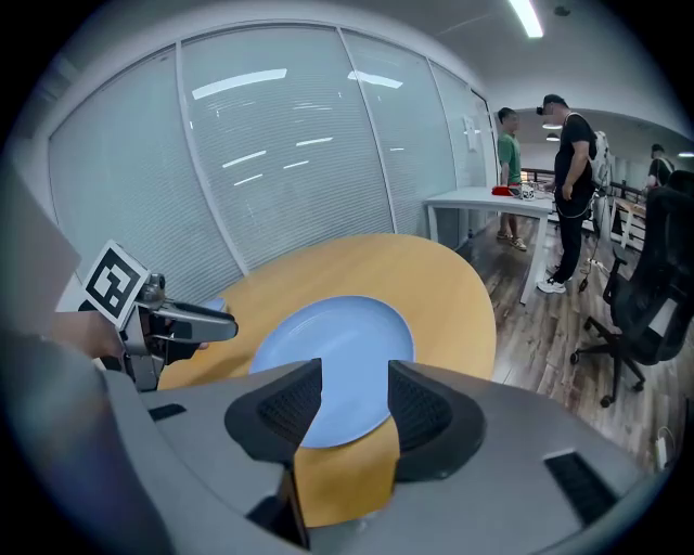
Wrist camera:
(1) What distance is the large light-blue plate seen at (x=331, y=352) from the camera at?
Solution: The large light-blue plate seen at (x=331, y=352) appears at a camera distance of 269 mm.
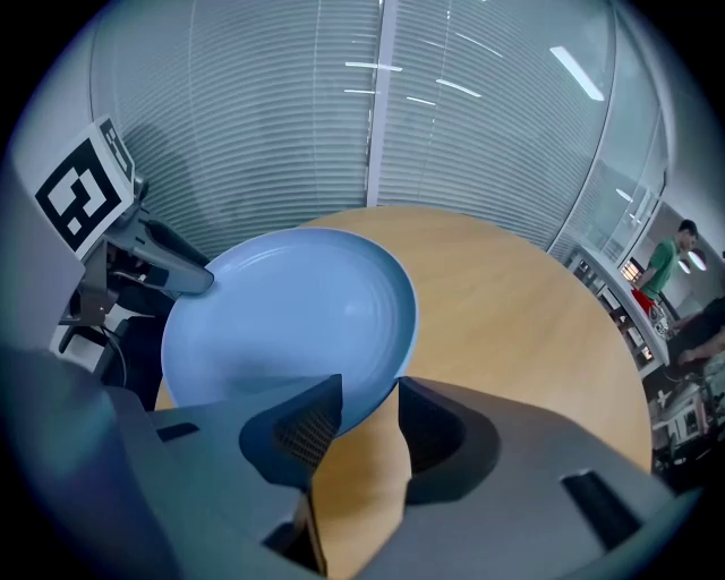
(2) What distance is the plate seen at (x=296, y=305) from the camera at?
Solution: The plate seen at (x=296, y=305) appears at a camera distance of 175 mm.
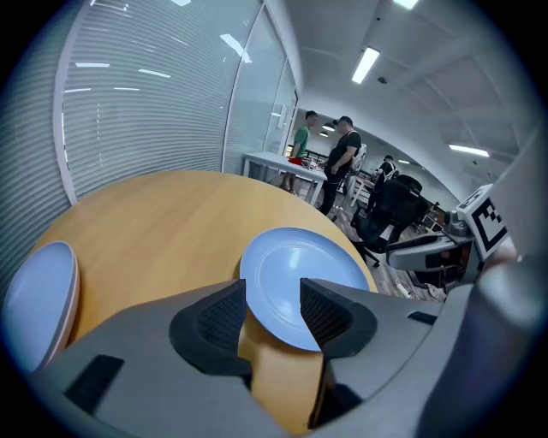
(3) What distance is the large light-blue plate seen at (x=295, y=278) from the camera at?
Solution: The large light-blue plate seen at (x=295, y=278) appears at a camera distance of 247 mm.
